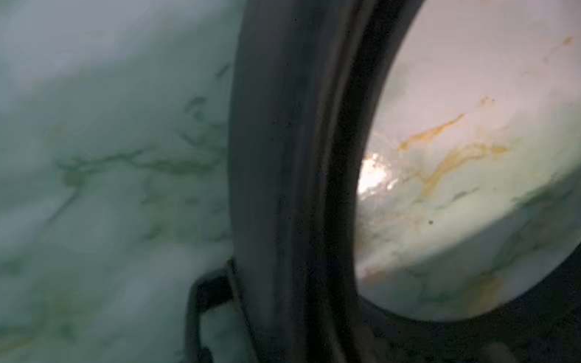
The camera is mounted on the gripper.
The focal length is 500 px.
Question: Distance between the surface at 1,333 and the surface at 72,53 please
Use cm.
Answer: About 4.7 centimetres, straight-line.

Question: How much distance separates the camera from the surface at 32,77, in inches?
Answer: Looks like 3.2 inches.

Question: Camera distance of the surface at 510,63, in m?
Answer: I'd say 0.110 metres.

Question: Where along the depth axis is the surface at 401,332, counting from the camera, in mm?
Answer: It's roughly 123 millimetres from the lens.

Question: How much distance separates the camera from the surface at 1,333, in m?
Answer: 0.095 metres from the camera.

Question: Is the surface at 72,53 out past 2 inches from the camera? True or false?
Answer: True.

